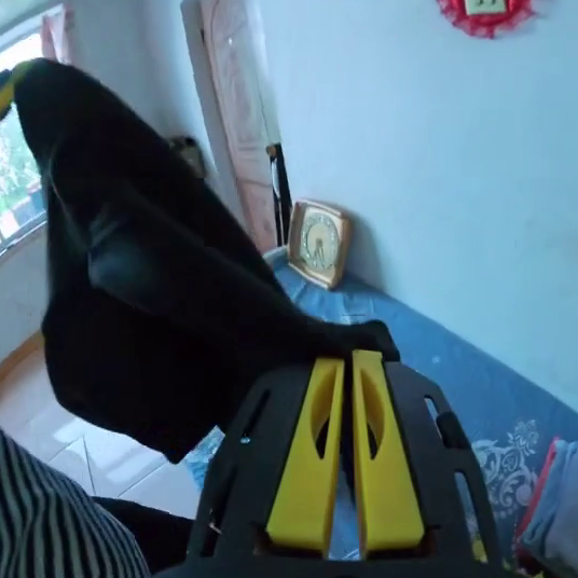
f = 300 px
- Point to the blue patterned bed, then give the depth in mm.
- 471,394, 697 millimeters
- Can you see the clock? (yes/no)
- yes
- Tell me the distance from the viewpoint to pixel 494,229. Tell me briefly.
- Measured from the camera, pixel 494,229 is 665 millimeters away.
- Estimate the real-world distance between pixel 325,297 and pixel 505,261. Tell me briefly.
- Going straight from pixel 325,297 to pixel 505,261 covers 725 millimeters.
